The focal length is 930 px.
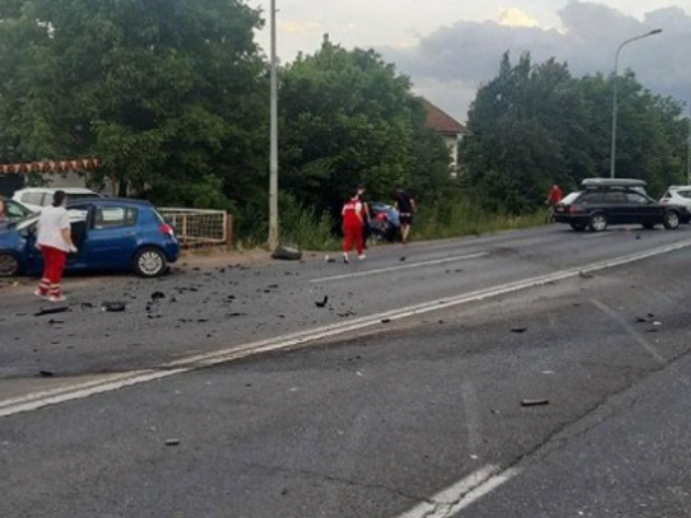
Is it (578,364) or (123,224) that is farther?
(123,224)

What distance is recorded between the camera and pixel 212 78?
28478 mm

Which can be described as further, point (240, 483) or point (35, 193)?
point (35, 193)

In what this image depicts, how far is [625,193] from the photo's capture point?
3366 centimetres

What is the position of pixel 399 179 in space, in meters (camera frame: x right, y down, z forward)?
(2.21, -3.28, 38.20)

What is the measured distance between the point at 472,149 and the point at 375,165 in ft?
65.0

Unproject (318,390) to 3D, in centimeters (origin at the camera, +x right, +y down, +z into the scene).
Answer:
(-21, 103, 732)

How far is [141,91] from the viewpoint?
26.1 m

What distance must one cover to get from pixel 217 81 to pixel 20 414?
916 inches

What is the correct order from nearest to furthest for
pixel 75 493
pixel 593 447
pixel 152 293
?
1. pixel 75 493
2. pixel 593 447
3. pixel 152 293

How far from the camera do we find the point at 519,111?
5700cm

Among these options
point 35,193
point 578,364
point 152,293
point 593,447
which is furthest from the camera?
point 35,193

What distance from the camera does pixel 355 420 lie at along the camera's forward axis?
6.39m

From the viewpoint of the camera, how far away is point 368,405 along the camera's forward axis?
682 cm

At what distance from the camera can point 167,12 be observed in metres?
26.9

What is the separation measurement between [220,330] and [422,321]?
7.91ft

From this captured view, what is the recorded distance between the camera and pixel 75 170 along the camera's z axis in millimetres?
26005

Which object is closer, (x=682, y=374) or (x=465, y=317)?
(x=682, y=374)

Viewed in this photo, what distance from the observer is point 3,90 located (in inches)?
1314

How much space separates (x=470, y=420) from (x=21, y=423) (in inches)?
120

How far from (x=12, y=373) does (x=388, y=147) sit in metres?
31.2

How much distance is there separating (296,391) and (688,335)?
16.7 feet

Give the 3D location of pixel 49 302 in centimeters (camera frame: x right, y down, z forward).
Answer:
(-439, 64, 1360)
